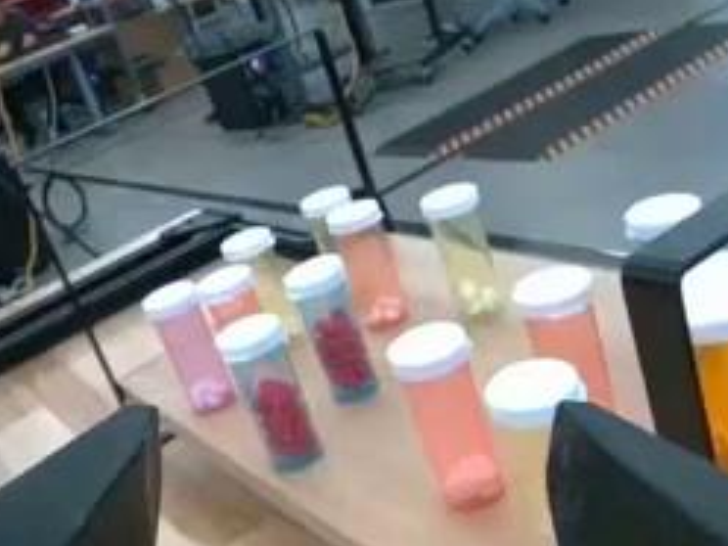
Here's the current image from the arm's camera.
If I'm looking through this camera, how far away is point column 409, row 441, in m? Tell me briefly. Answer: Approximately 0.36 m.
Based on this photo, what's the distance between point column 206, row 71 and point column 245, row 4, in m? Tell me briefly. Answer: It comes to 0.23 m.
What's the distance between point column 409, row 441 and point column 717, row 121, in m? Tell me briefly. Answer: I get 2.11 m.
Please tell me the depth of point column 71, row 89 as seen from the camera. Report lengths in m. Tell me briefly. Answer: The depth is 2.42 m.
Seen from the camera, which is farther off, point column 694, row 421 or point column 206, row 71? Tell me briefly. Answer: Farther: point column 206, row 71
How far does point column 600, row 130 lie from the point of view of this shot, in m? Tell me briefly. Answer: Its depth is about 2.42 m.
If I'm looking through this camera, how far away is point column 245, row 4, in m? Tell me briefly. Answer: Its depth is about 2.59 m.
